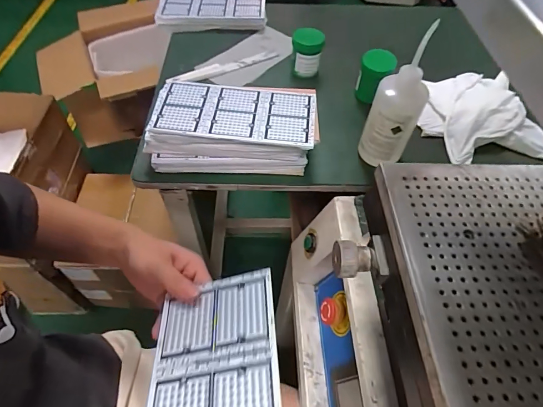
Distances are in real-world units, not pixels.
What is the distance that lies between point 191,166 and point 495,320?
454 millimetres

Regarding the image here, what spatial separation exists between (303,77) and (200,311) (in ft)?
1.853

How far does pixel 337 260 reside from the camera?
1.064 feet

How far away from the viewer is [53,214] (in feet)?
1.345

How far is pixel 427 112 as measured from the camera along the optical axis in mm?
679

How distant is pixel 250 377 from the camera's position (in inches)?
11.32

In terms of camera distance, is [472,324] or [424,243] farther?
[424,243]

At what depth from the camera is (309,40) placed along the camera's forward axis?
673 mm

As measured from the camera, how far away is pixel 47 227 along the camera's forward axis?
1.320ft

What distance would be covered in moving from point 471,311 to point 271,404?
16.5 cm

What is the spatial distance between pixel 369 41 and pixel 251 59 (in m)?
0.354

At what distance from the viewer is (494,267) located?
278 millimetres

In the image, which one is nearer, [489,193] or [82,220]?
[489,193]

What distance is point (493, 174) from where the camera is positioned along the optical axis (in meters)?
0.337

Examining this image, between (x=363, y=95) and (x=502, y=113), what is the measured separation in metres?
0.250

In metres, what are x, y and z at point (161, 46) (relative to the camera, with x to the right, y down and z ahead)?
(-0.400, -0.569, 1.279)

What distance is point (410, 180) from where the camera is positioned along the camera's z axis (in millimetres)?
325

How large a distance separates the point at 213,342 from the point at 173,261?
10.6cm

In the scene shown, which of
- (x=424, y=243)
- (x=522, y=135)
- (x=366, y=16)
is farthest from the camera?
(x=366, y=16)

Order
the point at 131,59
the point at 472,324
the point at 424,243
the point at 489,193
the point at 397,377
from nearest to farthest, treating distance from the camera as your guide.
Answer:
the point at 472,324 < the point at 424,243 < the point at 489,193 < the point at 397,377 < the point at 131,59

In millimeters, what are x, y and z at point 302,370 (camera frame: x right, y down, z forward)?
(46, 251, 528)

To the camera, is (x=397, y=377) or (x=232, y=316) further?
(x=397, y=377)

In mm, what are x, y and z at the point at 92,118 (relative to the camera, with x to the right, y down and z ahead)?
(-593, -281, 1171)
